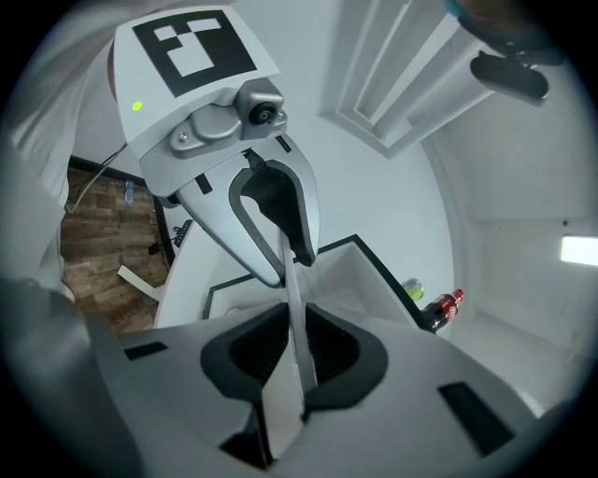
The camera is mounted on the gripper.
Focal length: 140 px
Query: For the surface at (387, 279) and the surface at (392, 231), which is farther from the camera? Format: JSON
Result: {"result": "surface at (392, 231)"}
Query: From where this photo was taken, how far away is the surface at (381, 254) in cm? Format: JSON
Result: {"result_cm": 102.6}
Query: Work out how far the surface at (387, 279) is from the surface at (330, 156). Answer in cm. Format: JSON
Result: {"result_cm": 102.4}
Query: what is distance of the surface at (330, 156) to the camera
Answer in cm. Format: JSON
Result: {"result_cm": 99.9}
Query: Along the viewing direction, how far away is the surface at (351, 266) in cm? Format: JSON
Result: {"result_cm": 40.0}
Query: how far is it the surface at (392, 231) to the surface at (351, 266)
Answer in cm. Format: JSON
Result: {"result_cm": 89.6}
Query: The surface at (315, 119) — depth in cm? Format: JSON
Result: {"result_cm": 100.3}
